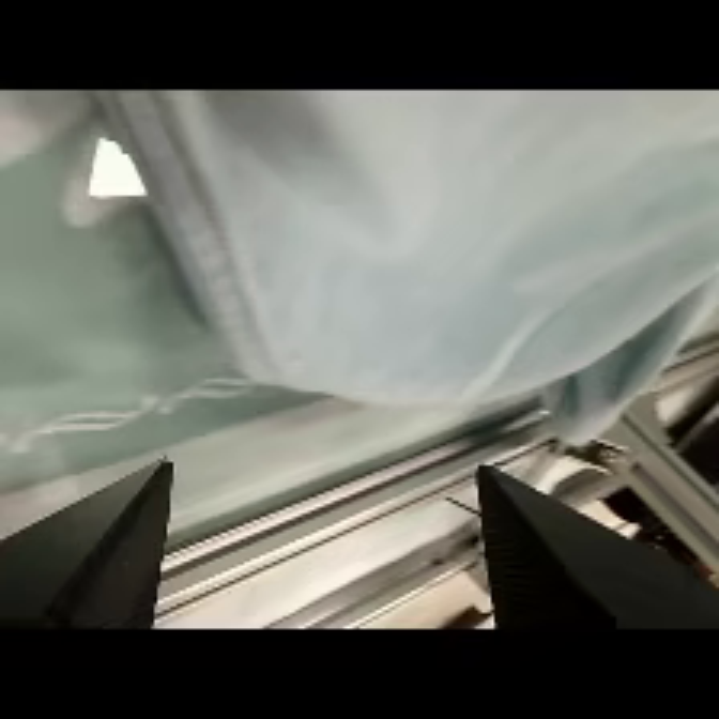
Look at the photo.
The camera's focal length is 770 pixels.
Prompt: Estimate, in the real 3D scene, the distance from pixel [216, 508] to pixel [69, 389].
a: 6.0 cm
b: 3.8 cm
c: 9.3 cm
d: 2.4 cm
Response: c

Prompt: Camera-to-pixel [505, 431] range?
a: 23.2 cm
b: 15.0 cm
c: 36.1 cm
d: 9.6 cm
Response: c

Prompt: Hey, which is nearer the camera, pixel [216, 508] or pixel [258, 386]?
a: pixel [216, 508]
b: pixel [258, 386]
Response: b

